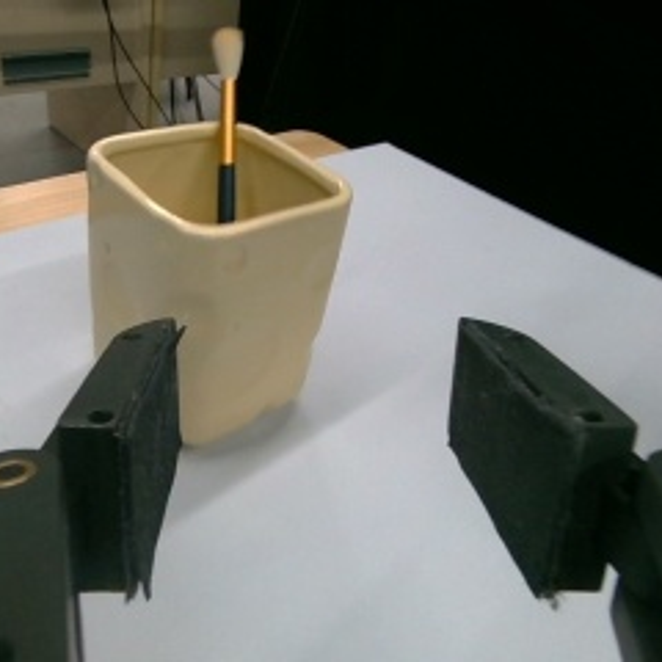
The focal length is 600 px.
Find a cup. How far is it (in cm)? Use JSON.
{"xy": [235, 277], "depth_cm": 20.0}
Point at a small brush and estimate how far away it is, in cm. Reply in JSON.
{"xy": [227, 199], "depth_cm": 25.4}
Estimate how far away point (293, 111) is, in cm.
145.6
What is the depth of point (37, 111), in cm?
209.1
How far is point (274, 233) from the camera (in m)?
0.199
